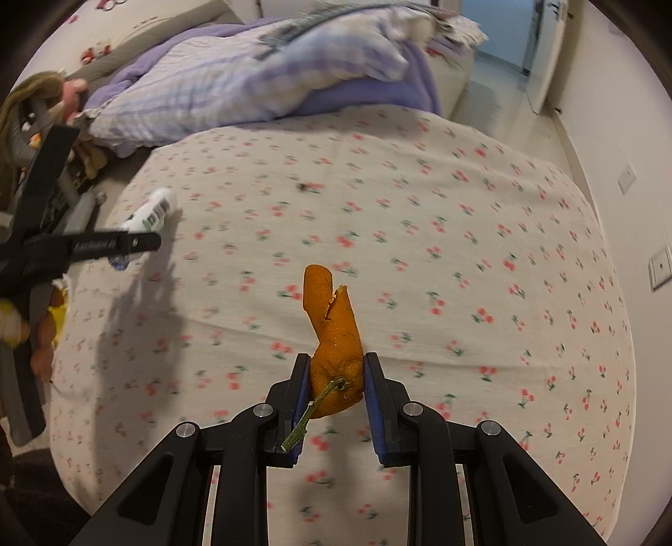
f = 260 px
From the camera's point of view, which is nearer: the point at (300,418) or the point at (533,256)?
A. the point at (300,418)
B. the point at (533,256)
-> A
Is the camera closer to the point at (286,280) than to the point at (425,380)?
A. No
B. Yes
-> A
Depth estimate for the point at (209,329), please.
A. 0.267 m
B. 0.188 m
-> B
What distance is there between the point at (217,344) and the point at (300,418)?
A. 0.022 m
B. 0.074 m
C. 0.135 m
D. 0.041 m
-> C
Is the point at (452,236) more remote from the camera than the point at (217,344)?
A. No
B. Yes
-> B
